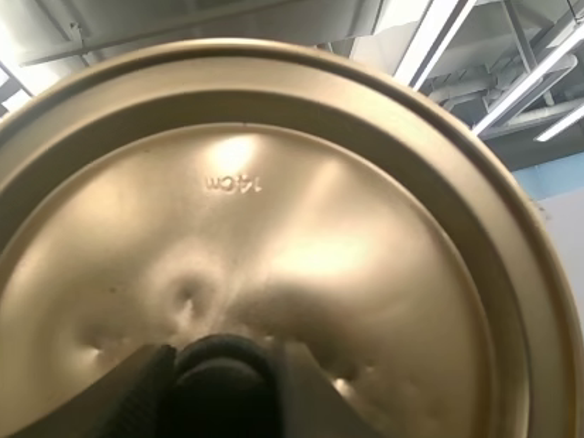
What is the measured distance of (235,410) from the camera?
0.113m

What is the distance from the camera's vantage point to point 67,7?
1.950 meters

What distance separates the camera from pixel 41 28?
202.5 cm

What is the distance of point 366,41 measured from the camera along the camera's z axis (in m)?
3.343

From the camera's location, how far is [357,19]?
97.69 inches

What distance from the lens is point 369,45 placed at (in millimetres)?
3370

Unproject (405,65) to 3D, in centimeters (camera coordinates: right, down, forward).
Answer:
(60.2, -81.9, 295.6)

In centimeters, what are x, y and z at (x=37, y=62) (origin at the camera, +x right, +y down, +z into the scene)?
(-101.8, -62.5, 218.4)

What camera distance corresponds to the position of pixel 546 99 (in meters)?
4.447

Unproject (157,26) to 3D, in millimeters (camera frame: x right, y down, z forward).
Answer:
(-527, -757, 2159)

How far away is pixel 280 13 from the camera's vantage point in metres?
2.284

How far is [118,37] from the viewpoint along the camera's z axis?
217.1cm

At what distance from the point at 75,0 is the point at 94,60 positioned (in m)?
0.361
